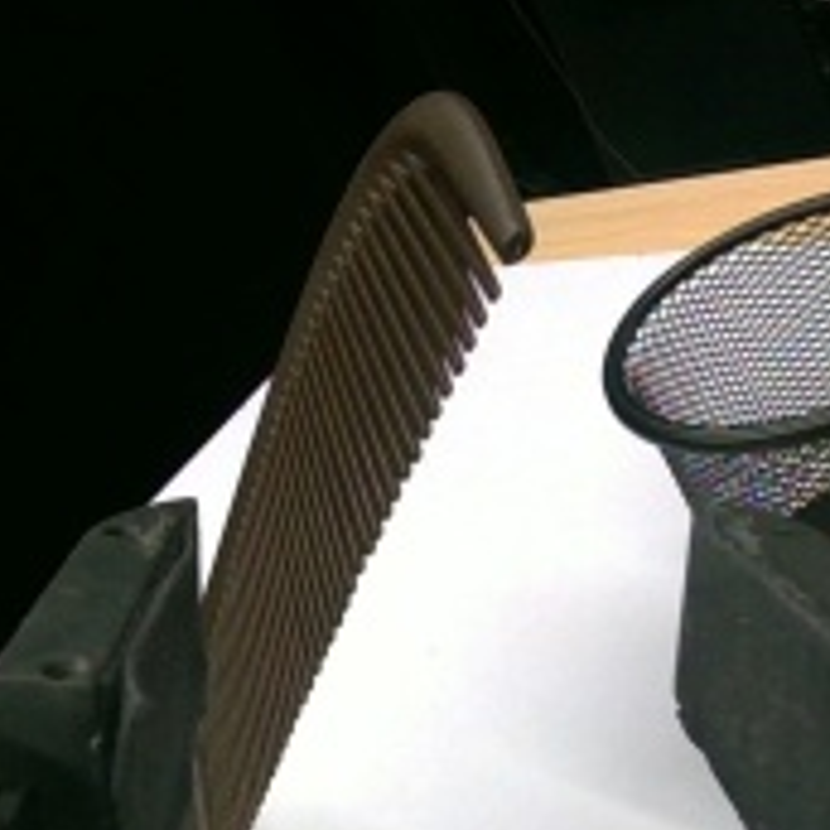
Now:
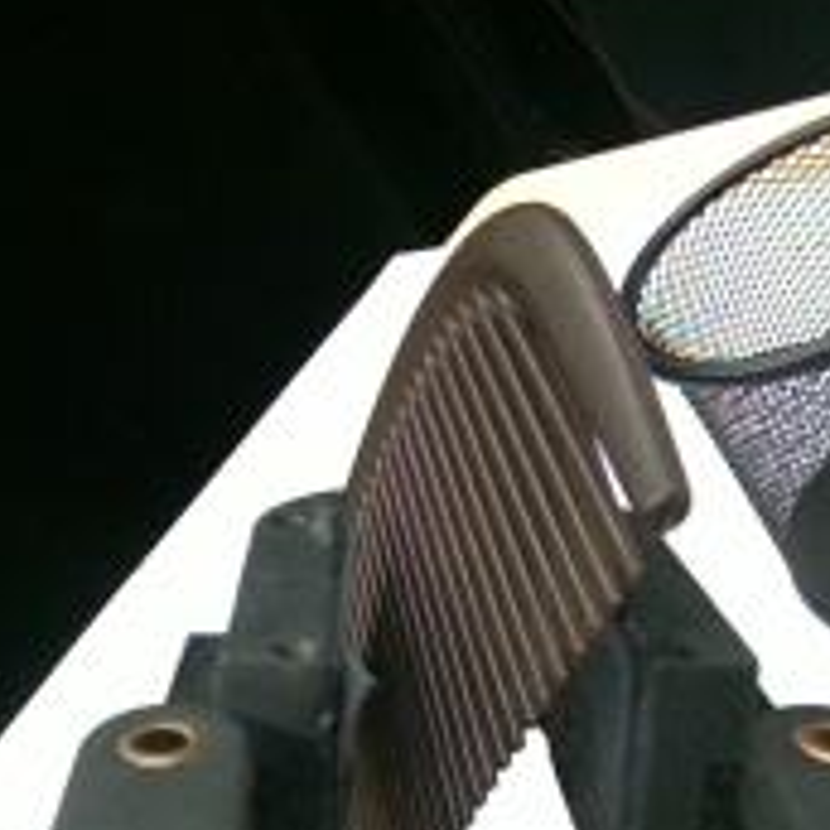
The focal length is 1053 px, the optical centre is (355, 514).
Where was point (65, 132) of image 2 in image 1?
[37, 114]
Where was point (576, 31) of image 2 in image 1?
[553, 65]
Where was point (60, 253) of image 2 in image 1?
[22, 235]
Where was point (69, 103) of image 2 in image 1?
[45, 85]
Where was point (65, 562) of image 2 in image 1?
[1, 547]
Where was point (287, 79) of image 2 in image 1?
[265, 83]
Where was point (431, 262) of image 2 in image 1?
hidden
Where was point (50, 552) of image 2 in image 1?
out of view
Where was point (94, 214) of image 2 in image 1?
[60, 199]
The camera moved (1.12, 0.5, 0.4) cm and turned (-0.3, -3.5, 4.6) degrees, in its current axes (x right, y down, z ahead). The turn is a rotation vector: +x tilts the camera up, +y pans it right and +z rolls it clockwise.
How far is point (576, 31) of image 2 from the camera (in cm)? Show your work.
Match in image 1: (553, 65)
Lens distortion: small
Without the rotation = (553, 65) rotated by (0.3, 3.5, -4.6) degrees = (583, 36)
Disparity in x = 583 - 576 = 7 px, too small to triangulate
Depth by eye ≈ 146.7 cm
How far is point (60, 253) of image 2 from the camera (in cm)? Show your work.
Match in image 1: (22, 235)
Lens distortion: small
Without the rotation = (22, 235) rotated by (0.3, 3.5, -4.6) degrees = (70, 259)
Disparity in x = 70 - 60 = 10 px
Pixels from centre = 70 - 355 = -285 px
Depth = (focal length * move right - pixels from centre * move ahead) / disparity = (1053 * 1.12 - (-285) * 0.4) / 10 = (1179.36 - (-114)) / 10 = 1293.36 / 10 = 129.3 cm
